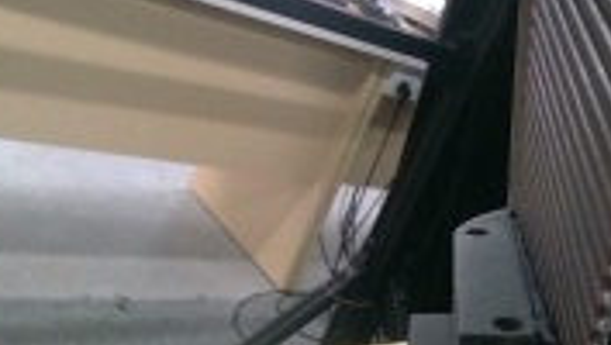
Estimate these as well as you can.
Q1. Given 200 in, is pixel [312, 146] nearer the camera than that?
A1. Yes

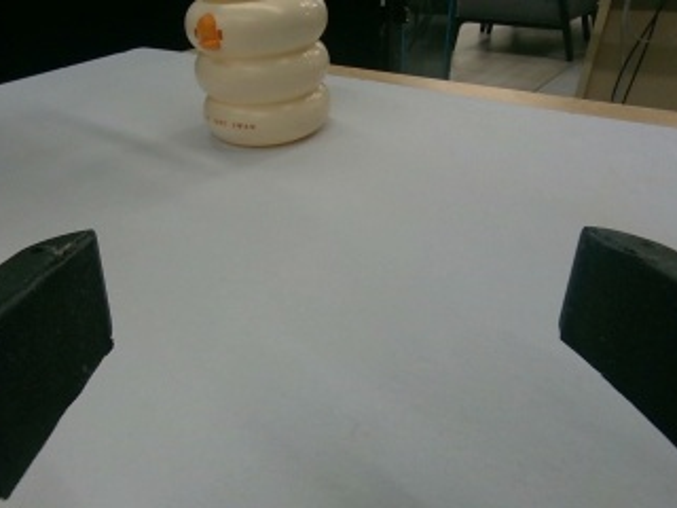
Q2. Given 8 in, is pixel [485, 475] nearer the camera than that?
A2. Yes

